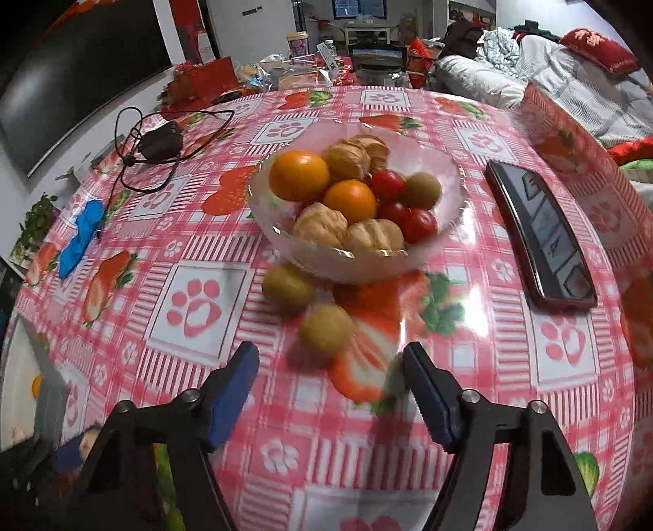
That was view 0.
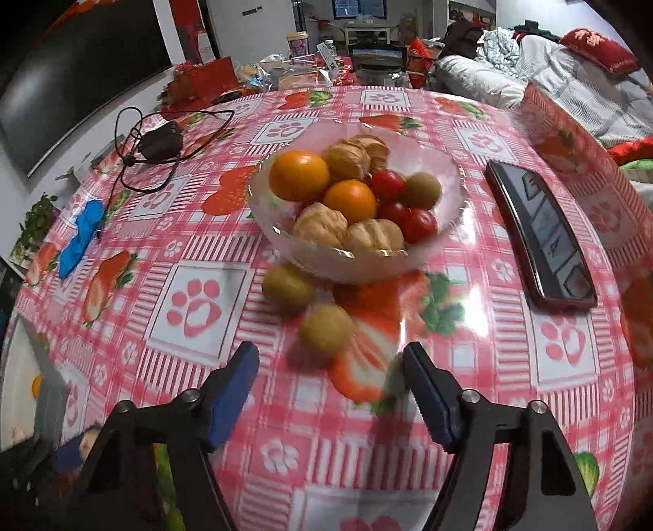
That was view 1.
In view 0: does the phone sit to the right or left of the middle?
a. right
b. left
a.
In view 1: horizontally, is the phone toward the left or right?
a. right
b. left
a.
